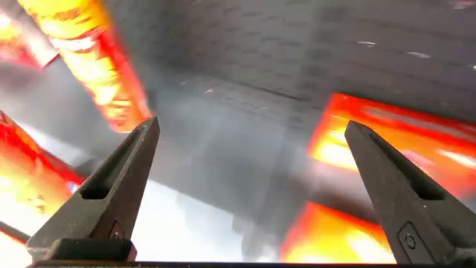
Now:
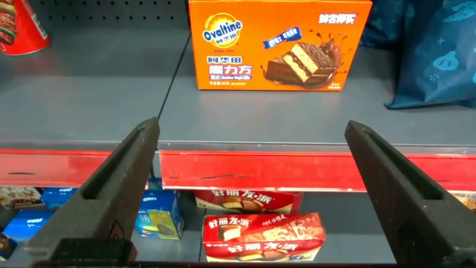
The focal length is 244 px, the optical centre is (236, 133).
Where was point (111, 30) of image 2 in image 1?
[208, 115]
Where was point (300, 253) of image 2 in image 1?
out of view
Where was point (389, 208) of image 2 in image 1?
on the gripper
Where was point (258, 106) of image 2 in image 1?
out of view
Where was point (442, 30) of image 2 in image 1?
out of view
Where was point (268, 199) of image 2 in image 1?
out of view
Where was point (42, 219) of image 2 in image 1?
hidden
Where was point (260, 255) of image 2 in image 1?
out of view
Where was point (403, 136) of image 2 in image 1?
out of view
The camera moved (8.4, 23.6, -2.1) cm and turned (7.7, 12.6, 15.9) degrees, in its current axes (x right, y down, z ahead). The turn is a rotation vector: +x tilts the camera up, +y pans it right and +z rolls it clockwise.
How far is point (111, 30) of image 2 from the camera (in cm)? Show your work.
Same point in image 1: (208, 115)
Lens distortion: small
With the camera's turn undone = (208, 115) rotated by (-7.7, -12.6, -15.9) degrees = (152, 164)
Disparity in y = 164 - 30 = 134 px
Pixels from centre = 164 - 133 = 31 px
Depth = (focal length * move down - pixels from centre * move ahead) / disparity = (244 * 23.6 - 31 * (-2.1)) / 134 = (5758.4 - (-65.1)) / 134 = 5823.5 / 134 = 43.5 cm
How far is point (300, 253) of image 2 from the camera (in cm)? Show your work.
Same point in image 1: out of view, so can't triangulate
Depth by eye: about 50.1 cm
